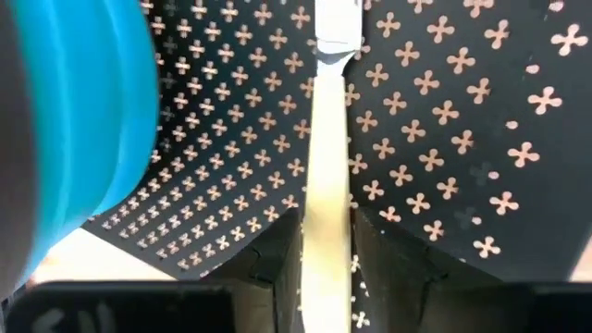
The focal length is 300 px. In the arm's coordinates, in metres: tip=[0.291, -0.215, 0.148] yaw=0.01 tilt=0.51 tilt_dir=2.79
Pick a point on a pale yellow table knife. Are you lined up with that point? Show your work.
Pale yellow table knife: pixel (326, 294)
Going straight down, the gripper lands at: (326, 218)
Error right in the picture ≈ 0.002 m
Error up in the picture ≈ -0.028 m
Picture right, in the arm's axes = (cos(yaw), sin(yaw)) = (cos(0.01), sin(0.01)) = (1.000, 0.010)
Picture up, in the arm's axes = (-sin(yaw), cos(yaw)) = (-0.010, 1.000)
Move = error right · picture right + error up · picture up = 0.002 · (1.000, 0.010) + (-0.028) · (-0.010, 1.000) = (0.002, -0.028) m
New position = tip + move = (0.291, -0.215) + (0.002, -0.028) = (0.293, -0.243) m
Distance to move = √(0.002² + (-0.028)²) = 0.028 m
Lined up (within 0.02 m)? 0.028 ≥ 0.02, so no
